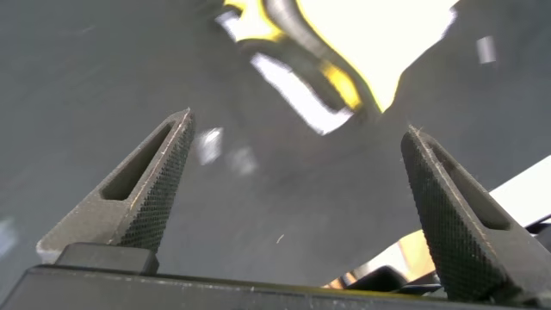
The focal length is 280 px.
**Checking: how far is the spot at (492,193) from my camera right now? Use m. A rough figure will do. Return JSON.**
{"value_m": 0.35}

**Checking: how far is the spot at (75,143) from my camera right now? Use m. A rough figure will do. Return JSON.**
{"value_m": 0.24}

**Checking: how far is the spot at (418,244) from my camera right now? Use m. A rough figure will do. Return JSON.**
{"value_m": 0.33}

